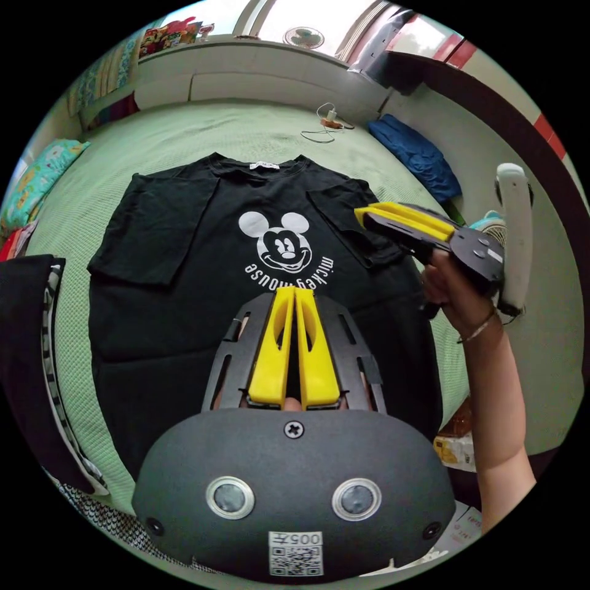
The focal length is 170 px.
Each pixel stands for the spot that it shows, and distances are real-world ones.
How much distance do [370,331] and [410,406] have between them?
165 mm

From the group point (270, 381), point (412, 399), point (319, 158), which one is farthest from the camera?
point (319, 158)

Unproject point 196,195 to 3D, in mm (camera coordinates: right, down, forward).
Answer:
(-180, -187, 241)

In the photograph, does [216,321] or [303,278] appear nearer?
[216,321]

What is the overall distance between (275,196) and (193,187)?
16.0cm

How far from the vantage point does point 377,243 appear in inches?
12.25

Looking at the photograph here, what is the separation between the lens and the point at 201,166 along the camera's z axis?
0.873ft

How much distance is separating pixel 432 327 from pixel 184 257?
0.487 meters

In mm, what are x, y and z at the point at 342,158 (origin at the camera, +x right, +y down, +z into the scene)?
(157, -508, 477)

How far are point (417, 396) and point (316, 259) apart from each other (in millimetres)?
309

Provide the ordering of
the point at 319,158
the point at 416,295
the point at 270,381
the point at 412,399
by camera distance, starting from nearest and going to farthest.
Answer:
1. the point at 270,381
2. the point at 412,399
3. the point at 416,295
4. the point at 319,158

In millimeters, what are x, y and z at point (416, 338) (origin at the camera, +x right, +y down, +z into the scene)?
(220, 70, 268)

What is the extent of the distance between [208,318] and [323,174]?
0.412 metres

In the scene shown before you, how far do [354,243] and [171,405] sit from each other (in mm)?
381

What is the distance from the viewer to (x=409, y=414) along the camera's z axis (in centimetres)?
22.6

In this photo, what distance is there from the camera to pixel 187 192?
23.9 centimetres

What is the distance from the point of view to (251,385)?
0.065 metres

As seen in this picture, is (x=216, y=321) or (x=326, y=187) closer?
(x=216, y=321)

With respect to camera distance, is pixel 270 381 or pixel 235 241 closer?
pixel 270 381

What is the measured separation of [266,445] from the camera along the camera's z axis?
0.140ft

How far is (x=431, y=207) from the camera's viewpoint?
58.8 cm

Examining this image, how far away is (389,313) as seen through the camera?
272mm

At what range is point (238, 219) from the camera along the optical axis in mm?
253
